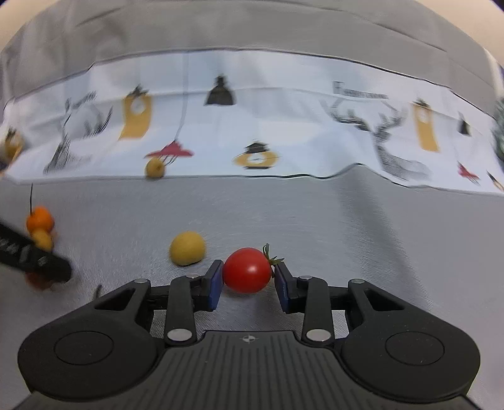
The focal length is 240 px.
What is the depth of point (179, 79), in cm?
40.2
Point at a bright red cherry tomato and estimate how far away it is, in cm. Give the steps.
Location: (247, 269)
Opposite edges: (234, 291), (260, 250)
Size in pixels = √((260 − 234)² + (291 − 250)²) = 49 px
Real size ≈ 2.9 cm
Distance = focal length × real size ÷ size in pixels = 240 × 2.9 ÷ 49 = 14.2 cm
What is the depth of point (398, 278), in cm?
16.3
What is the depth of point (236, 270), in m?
0.13
